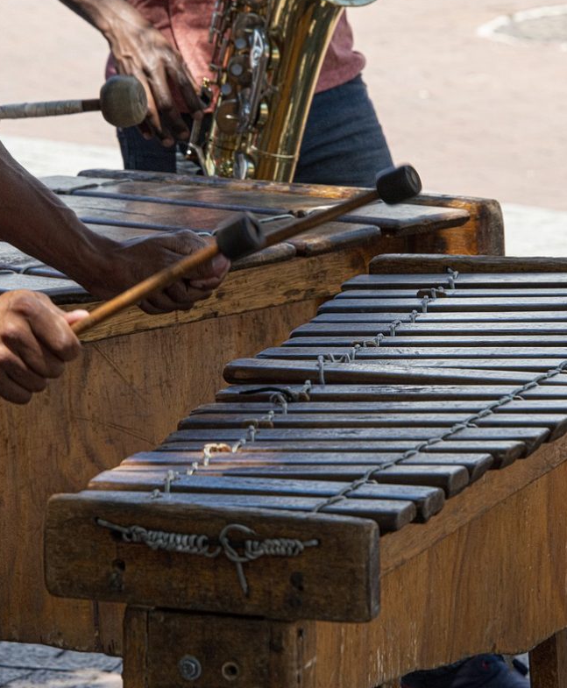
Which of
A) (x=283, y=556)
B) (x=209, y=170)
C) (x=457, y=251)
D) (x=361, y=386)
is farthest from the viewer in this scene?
(x=209, y=170)

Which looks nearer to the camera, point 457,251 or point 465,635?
point 465,635

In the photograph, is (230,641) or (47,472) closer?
(230,641)

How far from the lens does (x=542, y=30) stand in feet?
84.4

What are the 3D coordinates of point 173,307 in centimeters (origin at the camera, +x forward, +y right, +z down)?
(468, -16, -5)

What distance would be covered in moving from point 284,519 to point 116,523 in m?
0.23

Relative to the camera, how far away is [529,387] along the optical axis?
166 inches

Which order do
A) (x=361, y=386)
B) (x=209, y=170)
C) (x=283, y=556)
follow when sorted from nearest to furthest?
(x=283, y=556) → (x=361, y=386) → (x=209, y=170)

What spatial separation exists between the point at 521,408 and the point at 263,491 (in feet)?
1.98

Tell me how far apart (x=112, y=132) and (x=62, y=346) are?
48.8ft

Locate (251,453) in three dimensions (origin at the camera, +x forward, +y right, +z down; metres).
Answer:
(3.80, -0.04, 0.13)

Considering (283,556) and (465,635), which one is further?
(465,635)

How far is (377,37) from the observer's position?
25.7 meters

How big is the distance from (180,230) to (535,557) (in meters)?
0.88

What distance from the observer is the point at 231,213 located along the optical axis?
5.69m

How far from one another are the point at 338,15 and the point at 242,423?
3.36 m

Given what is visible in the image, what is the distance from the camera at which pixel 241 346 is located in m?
5.36

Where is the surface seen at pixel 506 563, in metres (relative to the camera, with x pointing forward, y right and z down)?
(4.67, 0.32, 0.32)

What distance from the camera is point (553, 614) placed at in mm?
4898

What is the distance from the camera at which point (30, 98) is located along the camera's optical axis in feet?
68.2

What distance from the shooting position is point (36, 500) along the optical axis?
4.80m

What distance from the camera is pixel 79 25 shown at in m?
27.1

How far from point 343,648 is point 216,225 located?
1.80 meters
